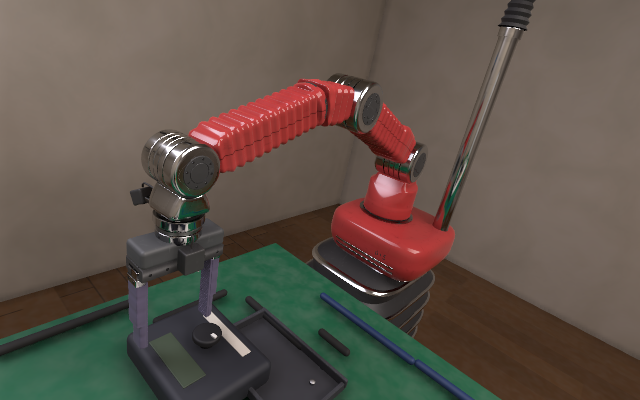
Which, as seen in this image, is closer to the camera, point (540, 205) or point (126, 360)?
point (126, 360)

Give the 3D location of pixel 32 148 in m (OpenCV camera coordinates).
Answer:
(-1.156, -0.207, 1.451)

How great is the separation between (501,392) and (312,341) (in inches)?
55.06

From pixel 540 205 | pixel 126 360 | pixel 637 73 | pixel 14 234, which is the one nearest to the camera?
pixel 126 360

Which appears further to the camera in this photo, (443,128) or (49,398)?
(443,128)

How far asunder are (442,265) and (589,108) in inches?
52.12

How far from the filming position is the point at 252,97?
2.150 metres

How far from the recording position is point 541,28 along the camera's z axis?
210.5 cm

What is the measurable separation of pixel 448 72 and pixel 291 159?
1250mm

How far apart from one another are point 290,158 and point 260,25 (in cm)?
91.3

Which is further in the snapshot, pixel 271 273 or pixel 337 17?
pixel 337 17

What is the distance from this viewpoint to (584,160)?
208.0cm

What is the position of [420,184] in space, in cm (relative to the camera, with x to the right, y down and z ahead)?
(77.4, -11.9, 277.9)

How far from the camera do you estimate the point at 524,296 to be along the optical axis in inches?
95.42

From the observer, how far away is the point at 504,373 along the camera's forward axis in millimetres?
1775

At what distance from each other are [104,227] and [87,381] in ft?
4.700

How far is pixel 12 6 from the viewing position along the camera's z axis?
1248 mm

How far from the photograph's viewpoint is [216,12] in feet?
5.858

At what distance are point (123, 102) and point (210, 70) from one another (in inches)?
18.41

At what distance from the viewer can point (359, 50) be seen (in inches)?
106.41

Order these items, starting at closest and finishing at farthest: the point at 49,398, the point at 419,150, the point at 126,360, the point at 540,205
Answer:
the point at 49,398, the point at 126,360, the point at 419,150, the point at 540,205

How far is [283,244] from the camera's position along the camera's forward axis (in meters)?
2.489

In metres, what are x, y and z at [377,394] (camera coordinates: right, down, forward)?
(0.103, 0.347, 0.643)
